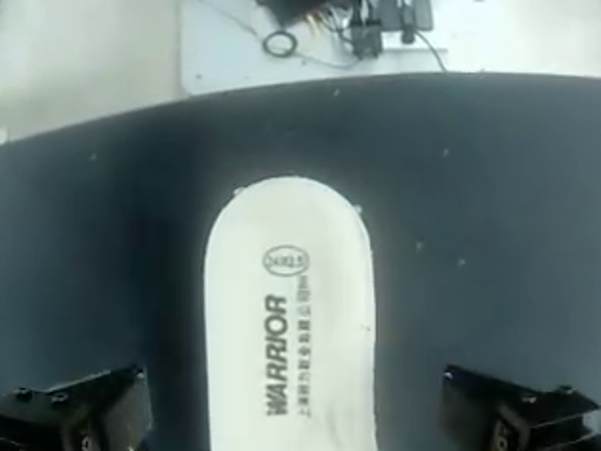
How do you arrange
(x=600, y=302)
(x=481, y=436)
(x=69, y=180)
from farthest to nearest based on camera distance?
(x=69, y=180) > (x=600, y=302) > (x=481, y=436)

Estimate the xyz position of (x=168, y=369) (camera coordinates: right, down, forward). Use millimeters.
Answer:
(-121, 133, 343)

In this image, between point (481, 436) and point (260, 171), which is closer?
point (481, 436)

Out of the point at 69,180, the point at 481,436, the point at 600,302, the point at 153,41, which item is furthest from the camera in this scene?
the point at 153,41

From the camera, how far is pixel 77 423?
0.061m

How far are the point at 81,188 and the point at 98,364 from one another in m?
0.175

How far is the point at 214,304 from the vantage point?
0.502 ft

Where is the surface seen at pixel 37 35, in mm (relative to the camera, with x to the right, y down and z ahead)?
(-944, -693, 1111)

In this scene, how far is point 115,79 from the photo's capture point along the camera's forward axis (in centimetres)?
107.1

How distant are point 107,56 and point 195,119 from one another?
100.5 cm

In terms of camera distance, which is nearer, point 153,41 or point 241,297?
point 241,297

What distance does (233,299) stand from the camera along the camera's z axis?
6.02 inches

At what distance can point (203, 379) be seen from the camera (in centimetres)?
34.0

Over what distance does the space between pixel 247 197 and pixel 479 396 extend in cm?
10.6

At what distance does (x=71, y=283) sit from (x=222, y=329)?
278 millimetres

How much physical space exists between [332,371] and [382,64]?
0.901m

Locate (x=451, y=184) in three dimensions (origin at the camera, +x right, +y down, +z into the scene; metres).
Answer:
(0.119, -0.033, 0.304)

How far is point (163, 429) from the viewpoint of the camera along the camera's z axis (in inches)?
13.77

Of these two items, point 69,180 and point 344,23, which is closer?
point 69,180

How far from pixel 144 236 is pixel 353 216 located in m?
0.244

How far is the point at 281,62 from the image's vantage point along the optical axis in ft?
3.099

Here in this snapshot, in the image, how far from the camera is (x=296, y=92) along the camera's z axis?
12.32 inches

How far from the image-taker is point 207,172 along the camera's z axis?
0.326 metres
